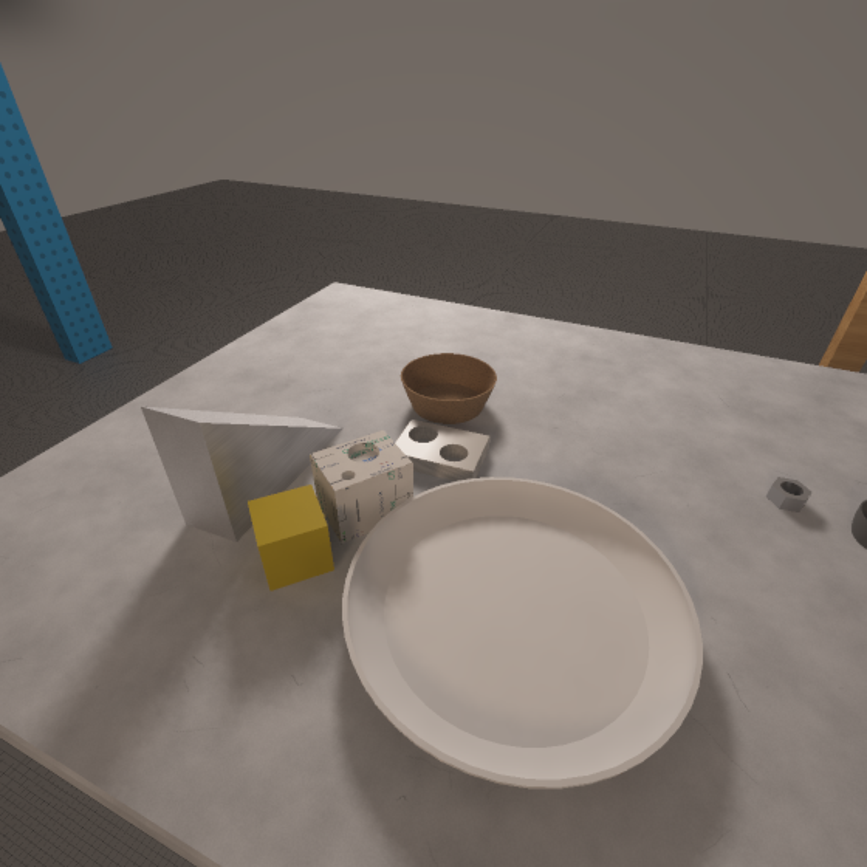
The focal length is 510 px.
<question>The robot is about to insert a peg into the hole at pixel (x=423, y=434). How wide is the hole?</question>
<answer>roughly 2.7 centimeters</answer>
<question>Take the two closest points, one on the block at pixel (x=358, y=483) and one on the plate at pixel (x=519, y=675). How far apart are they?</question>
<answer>roughly 0.5 centimeters</answer>
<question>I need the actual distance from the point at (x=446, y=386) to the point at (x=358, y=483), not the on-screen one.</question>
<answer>roughly 23.3 centimeters</answer>
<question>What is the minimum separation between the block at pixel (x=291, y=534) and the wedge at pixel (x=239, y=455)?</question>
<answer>roughly 1.8 centimeters</answer>
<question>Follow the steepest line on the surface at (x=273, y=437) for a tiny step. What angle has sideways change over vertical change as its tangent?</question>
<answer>roughly 0°</answer>
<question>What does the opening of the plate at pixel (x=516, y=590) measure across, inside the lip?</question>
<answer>roughly 21.1 centimeters</answer>
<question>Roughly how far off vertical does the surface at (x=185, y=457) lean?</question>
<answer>roughly 0°</answer>
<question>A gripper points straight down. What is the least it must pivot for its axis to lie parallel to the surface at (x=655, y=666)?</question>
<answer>roughly 66°</answer>
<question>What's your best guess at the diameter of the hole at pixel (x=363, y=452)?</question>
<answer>roughly 2.4 centimeters</answer>
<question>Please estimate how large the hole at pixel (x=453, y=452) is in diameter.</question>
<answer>roughly 2.5 centimeters</answer>
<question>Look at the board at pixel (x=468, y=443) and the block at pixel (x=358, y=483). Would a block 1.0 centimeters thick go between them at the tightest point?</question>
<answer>yes</answer>
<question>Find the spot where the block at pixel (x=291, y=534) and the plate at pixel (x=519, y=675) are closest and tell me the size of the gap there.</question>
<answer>roughly 1.9 centimeters</answer>
